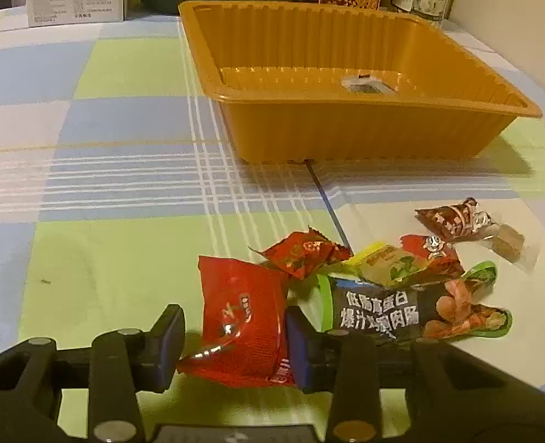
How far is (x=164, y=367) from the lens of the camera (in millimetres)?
100

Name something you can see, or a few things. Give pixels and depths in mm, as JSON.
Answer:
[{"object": "red snack packet", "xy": [244, 326], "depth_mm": 143}, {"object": "orange tray", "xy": [356, 126], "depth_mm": 255}]

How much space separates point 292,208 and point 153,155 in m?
0.10

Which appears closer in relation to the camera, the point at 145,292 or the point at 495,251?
the point at 145,292

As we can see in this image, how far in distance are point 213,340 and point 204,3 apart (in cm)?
32.0

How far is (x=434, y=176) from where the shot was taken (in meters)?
0.29

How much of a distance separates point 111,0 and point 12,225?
36.4 centimetres

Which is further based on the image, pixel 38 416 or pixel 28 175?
pixel 28 175

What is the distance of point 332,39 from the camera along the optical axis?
15.40 inches

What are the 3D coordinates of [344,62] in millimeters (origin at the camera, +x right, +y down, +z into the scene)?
(79, -167, 407)

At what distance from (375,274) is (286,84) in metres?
0.23

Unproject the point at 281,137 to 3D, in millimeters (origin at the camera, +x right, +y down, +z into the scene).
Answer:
(6, -52, 253)

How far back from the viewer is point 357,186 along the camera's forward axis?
0.27 meters

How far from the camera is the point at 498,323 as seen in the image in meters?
0.19

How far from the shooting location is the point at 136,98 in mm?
316

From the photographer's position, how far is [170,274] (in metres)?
0.20

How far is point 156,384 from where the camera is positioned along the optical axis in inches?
3.78

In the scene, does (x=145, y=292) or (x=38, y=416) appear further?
(x=145, y=292)
